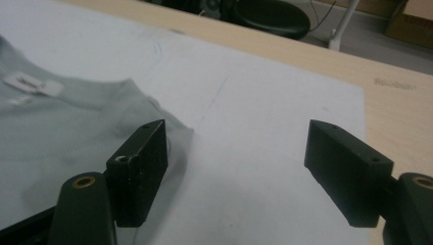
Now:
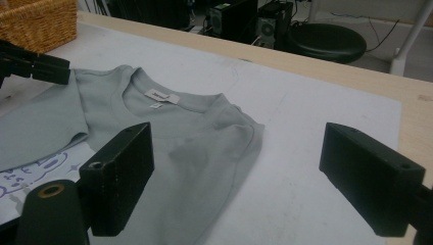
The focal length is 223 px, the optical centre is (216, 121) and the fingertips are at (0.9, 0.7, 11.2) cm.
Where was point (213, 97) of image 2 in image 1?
[118, 85]
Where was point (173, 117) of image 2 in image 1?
[48, 120]
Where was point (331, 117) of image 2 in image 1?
[285, 111]
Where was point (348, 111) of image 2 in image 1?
[306, 102]
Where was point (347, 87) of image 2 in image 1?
[302, 69]
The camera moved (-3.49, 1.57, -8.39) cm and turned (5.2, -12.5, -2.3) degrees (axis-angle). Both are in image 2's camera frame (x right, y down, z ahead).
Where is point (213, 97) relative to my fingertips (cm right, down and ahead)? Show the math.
In image 1: (118, 85)
Lens distortion: small
Corrected for the turn = (118, 85) rotated by (-5.2, 12.5, 2.3) degrees = (173, 105)
Parallax in x = 173 - 213 = -40 px
Pixels from centre = 173 - 216 = -43 px
Depth = (focal length * move right - pixels from centre * move ahead) / parallax = (223 * (-3.49) - (-43) * (-8.39)) / (-40) = (-778.27 - 360.77) / (-40) = -1139.04 / (-40) = 28.5 cm
Right of the camera = (x - centre x) * depth / focal length = (213 - 216) * 28.5 / 223 = -0.4 cm
Down from the camera = (y - centre y) * depth / focal length = (97 - 121) * 28.5 / 223 = -3.1 cm
From the fingertips = (right, down, depth) - fingertips = (-0.4, -3.1, 28.5) - (0.9, 0.7, 11.2) = (-1.3, -3.8, 17.3) cm
Would closing now pinch that exact spot? no
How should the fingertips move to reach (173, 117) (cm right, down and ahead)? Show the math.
In image 1: (48, 120)
Lens distortion: small
Corrected for the turn = (48, 120) rotated by (-5.2, 12.5, 2.3) degrees = (114, 134)
Parallax in x = 114 - 173 = -59 px
Pixels from centre = 114 - 216 = -102 px
Depth = (focal length * move right - pixels from centre * move ahead) / parallax = (223 * (-3.49) - (-102) * (-8.39)) / (-59) = (-778.27 - 855.78) / (-59) = -1634.05 / (-59) = 27.7 cm
Right of the camera = (x - centre x) * depth / focal length = (173 - 216) * 27.7 / 223 = -5.3 cm
Down from the camera = (y - centre y) * depth / focal length = (117 - 121) * 27.7 / 223 = -0.5 cm
From the fingertips = (right, down, depth) - fingertips = (-5.3, -0.5, 27.7) - (0.9, 0.7, 11.2) = (-6.2, -1.2, 16.5) cm
Would closing now pinch that exact spot? no
